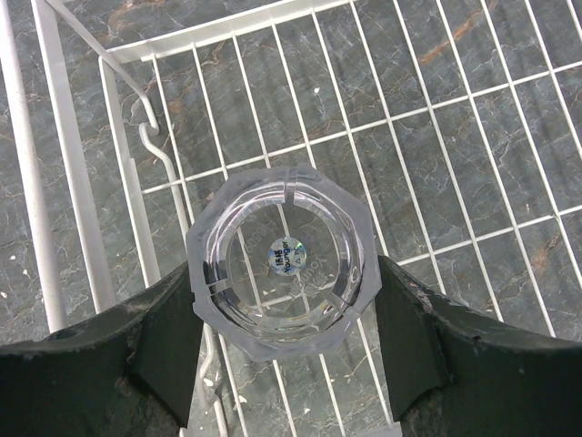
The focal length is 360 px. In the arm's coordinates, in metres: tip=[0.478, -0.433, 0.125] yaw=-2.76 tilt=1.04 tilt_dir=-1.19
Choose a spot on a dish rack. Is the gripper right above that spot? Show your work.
Dish rack: pixel (269, 17)
Spot straight below the gripper: (292, 267)
Error right in the image ≈ -0.013 m
Error up in the image ≈ 0.154 m
Image right, in the arm's axes = (cos(yaw), sin(yaw)) = (cos(-2.76), sin(-2.76)) = (-0.928, -0.372)
Image up, in the arm's axes = (-sin(yaw), cos(yaw)) = (0.372, -0.928)
Move = error right * image right + error up * image up = -0.013 * (-0.928, -0.372) + 0.154 * (0.372, -0.928) = (0.069, -0.138) m
New position = tip + move = (0.478, -0.433) + (0.069, -0.138) = (0.547, -0.571) m
Distance to move = sqrt(0.069^2 + (-0.138)^2) = 0.154 m
Lined up (within 0.02 m)? 0.154 >= 0.02, so no
